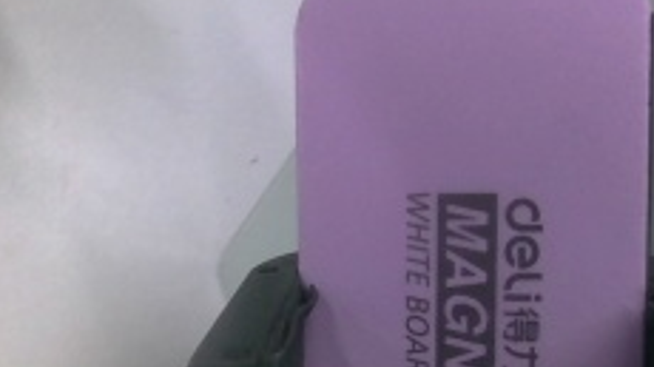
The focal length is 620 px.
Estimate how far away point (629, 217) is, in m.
0.084
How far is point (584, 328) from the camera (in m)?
0.085
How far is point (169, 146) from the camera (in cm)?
23.0
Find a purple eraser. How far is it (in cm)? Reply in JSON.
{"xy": [473, 64], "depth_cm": 8.6}
